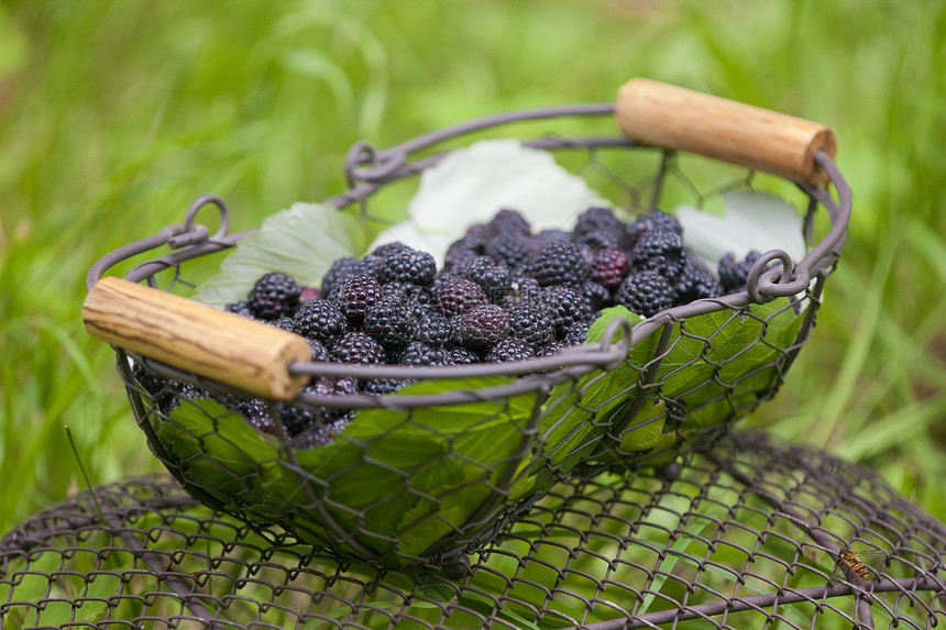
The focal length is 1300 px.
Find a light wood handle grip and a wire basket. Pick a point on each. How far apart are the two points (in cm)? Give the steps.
Light wood handle grip: pixel (195, 338), depth ~ 37.4 cm
Wire basket: pixel (496, 409), depth ~ 38.5 cm
Difference across the image ~ 8.9 cm
Depth difference = 38.5 - 37.4 = 1.1 cm
Total distance = sqrt(difference across the image**2 + depth difference**2) = sqrt(8.9**2 + 1.1**2) = 9.0 cm
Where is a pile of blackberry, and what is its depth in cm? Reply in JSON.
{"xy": [474, 300], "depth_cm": 44.1}
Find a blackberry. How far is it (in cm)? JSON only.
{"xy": [645, 293], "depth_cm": 45.9}
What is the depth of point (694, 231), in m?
0.52
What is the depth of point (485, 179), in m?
0.56
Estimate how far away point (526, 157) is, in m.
0.56
